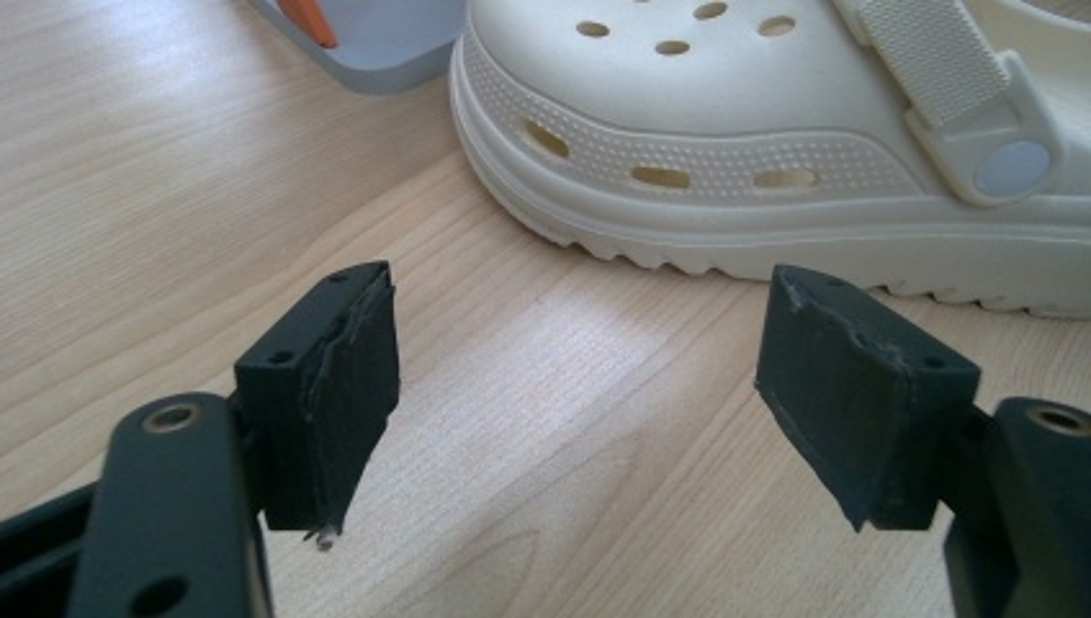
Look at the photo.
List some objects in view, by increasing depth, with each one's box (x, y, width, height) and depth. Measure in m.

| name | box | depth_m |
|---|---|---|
| white clog shoe | [450, 0, 641, 317] | 0.148 |
| gray plastic tray | [250, 0, 216, 93] | 0.253 |

